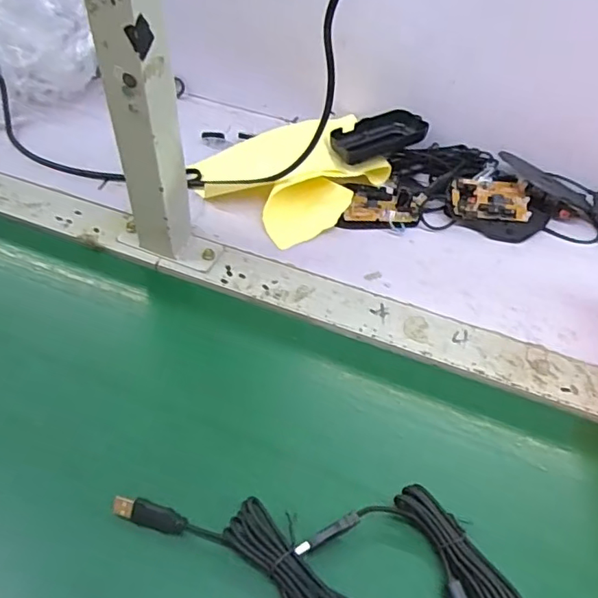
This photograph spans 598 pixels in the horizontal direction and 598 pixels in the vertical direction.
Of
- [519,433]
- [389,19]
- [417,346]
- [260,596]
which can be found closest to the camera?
[260,596]

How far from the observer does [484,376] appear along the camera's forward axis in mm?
439

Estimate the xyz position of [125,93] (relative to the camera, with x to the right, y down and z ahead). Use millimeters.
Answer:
(-123, -145, 382)

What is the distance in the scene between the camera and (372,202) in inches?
22.44

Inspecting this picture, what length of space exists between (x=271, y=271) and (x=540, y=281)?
25.4 centimetres

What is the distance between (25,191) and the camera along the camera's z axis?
55.2cm

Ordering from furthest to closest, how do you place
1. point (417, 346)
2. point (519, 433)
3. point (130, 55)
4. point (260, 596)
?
point (417, 346)
point (519, 433)
point (130, 55)
point (260, 596)

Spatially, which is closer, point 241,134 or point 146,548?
point 146,548

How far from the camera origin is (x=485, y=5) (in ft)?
1.797

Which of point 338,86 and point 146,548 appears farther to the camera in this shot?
point 338,86

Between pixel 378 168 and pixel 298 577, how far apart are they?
41.3cm

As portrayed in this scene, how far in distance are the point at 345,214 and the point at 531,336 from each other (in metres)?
0.210

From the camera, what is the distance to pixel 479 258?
1.721 feet

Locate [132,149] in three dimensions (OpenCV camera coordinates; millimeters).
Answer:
(-128, -115, 416)

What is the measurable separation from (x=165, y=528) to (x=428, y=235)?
0.365m

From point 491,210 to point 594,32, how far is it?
0.731 feet

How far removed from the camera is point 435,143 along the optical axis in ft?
1.952

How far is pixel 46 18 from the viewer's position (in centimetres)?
61.6

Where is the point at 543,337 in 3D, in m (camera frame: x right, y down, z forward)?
(0.212, 0.033, 0.469)

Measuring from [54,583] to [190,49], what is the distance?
591 mm

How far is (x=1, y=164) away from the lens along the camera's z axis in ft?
1.887

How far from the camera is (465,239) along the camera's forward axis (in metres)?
0.545

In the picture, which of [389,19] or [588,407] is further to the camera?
[389,19]
